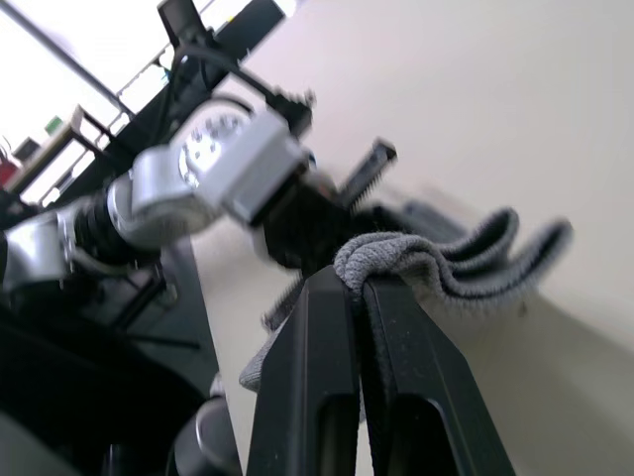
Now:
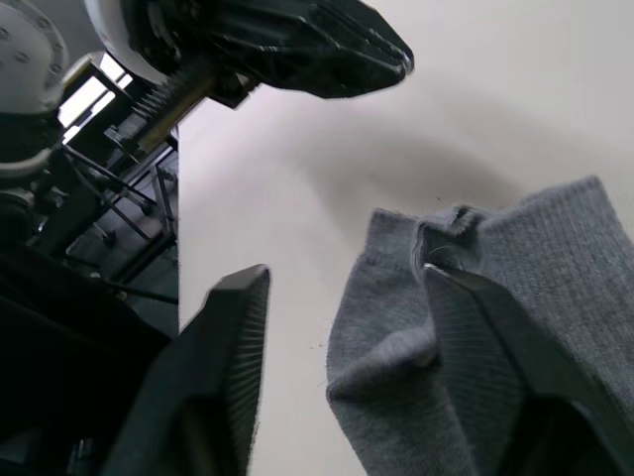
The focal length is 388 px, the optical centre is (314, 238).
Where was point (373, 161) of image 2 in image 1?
[326, 157]
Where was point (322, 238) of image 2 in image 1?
hidden
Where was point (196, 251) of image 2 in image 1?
[207, 243]
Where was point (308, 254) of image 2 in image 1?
hidden
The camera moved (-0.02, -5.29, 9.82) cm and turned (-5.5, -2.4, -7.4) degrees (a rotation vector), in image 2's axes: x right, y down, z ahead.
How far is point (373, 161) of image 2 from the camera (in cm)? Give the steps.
In image 1: (326, 157)
Lens distortion: small
Corrected for the turn = (326, 157) rotated by (5.5, 2.4, 7.4) degrees = (356, 120)
Parallax in y = 120 − 161 = -41 px
Pixels from centre = 120 − 238 = -118 px
Depth = (focal length × move down − pixels from centre × move ahead) / parallax = (388 × (-5.29) − (-118) × 9.82) / (-41) = (-2052.52 − (-1158.76)) / (-41) = -893.76 / (-41) = 21.8 cm
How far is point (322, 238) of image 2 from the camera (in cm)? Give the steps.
In image 1: hidden, so can't triangulate
Estimated depth ≈ 21.3 cm
